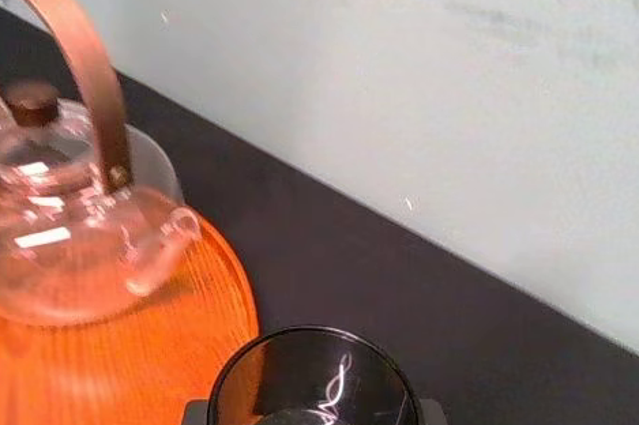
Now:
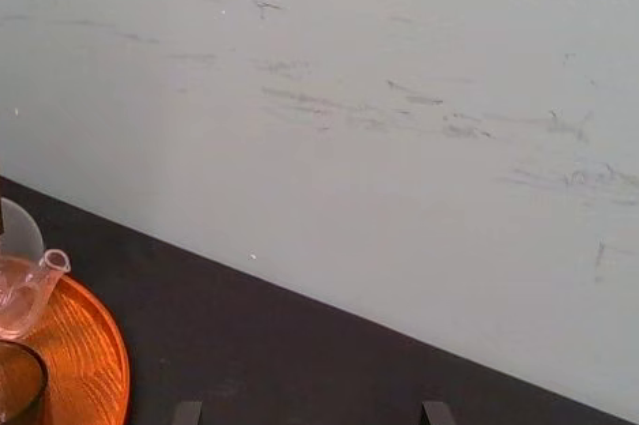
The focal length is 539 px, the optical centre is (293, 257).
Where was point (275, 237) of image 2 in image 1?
[438, 188]
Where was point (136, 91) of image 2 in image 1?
[291, 1]
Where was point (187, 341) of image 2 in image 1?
[324, 305]
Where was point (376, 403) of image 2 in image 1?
[540, 419]
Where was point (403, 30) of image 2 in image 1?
out of view
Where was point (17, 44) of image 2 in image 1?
out of view
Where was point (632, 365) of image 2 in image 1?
out of view
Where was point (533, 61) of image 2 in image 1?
out of view
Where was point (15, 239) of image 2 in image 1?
[148, 186]
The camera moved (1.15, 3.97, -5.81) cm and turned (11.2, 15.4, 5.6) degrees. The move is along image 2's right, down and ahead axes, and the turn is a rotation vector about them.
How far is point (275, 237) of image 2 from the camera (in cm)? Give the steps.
Match in image 1: (438, 188)
Lens distortion: small
With the camera's turn undone = (438, 188) rotated by (-11.2, -15.4, -5.6) degrees = (287, 288)
Parallax in y = 288 - 237 = 51 px
Pixels from centre = 288 - 257 = 31 px
Depth = (focal length × move down - pixels from centre × move ahead) / parallax = (539 × 3.97 - 31 × (-5.81)) / 51 = (2139.83 - (-180.11)) / 51 = 2319.94 / 51 = 45.5 cm
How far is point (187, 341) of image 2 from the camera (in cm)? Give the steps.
Match in image 1: (324, 305)
Lens distortion: small
With the camera's turn undone = (324, 305) rotated by (-11.2, -15.4, -5.6) degrees = (186, 421)
Parallax in y = 421 - 341 = 80 px
Pixels from centre = 421 - 257 = 164 px
Depth = (focal length × move down - pixels from centre × move ahead) / parallax = (539 × 3.97 - 164 × (-5.81)) / 80 = (2139.83 - (-952.84)) / 80 = 3092.67 / 80 = 38.7 cm
